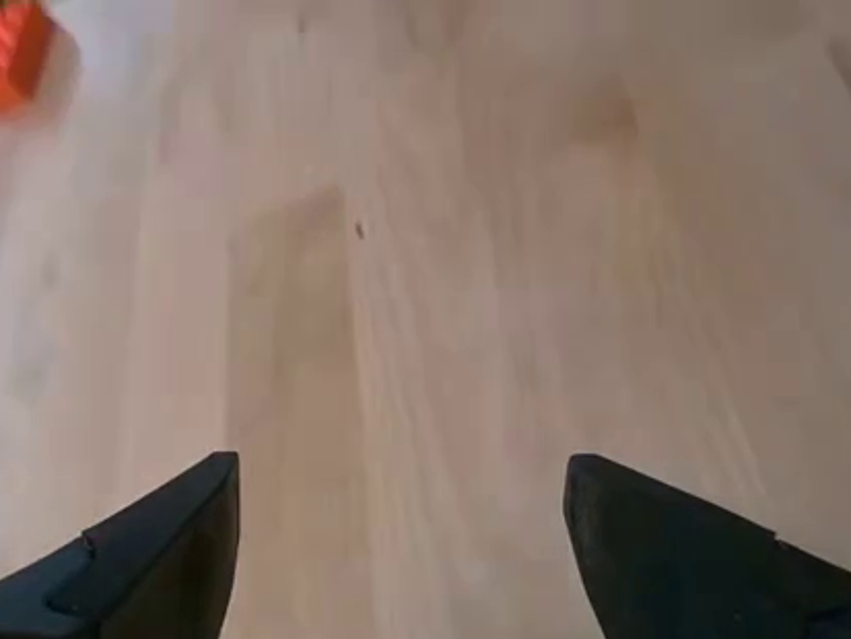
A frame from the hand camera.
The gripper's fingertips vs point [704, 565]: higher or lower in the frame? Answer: higher
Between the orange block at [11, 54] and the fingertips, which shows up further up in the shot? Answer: the orange block at [11, 54]
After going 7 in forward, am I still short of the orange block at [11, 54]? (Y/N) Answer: Y
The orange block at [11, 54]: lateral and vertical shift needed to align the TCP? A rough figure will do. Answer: left by 8 in / up by 4 in
